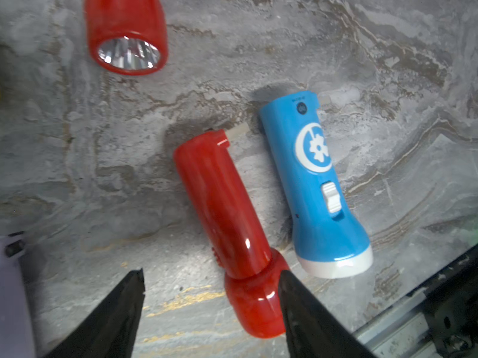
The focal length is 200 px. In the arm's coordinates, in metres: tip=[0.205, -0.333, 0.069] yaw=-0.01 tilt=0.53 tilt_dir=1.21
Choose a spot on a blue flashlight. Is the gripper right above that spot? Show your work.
Blue flashlight: at (331, 242)
Where the gripper would land: (196, 241)
Offset right in the image ≈ 0.081 m
Offset up in the image ≈ 0.007 m
Image right, in the arm's axes = (cos(yaw), sin(yaw)) = (cos(-0.01), sin(-0.01)) = (1.000, -0.010)
Image up, in the arm's axes = (-sin(yaw), cos(yaw)) = (0.010, 1.000)
Move = offset right × image right + offset up × image up = 0.081 × (1.000, -0.010) + 0.007 × (0.010, 1.000) = (0.081, 0.006) m
New position = tip + move = (0.205, -0.333) + (0.081, 0.006) = (0.286, -0.327) m
Distance to move = √(0.081² + 0.006²) = 0.081 m
Lined up (within 0.02 m)? 0.081 ≥ 0.02, so no
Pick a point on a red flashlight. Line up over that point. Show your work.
Red flashlight: at (126, 24)
Where the gripper would land: (196, 241)
Offset right in the image ≈ -0.042 m
Offset up in the image ≈ 0.122 m
Image right, in the arm's axes = (cos(yaw), sin(yaw)) = (cos(-0.01), sin(-0.01)) = (1.000, -0.010)
Image up, in the arm's axes = (-sin(yaw), cos(yaw)) = (0.010, 1.000)
Move = offset right × image right + offset up × image up = -0.042 × (1.000, -0.010) + 0.122 × (0.010, 1.000) = (-0.041, 0.122) m
New position = tip + move = (0.205, -0.333) + (-0.041, 0.122) = (0.164, -0.211) m
Distance to move = √((-0.041)² + 0.122²) = 0.129 m
Lined up already (within 0.02 m)? 0.129 ≥ 0.02, so no
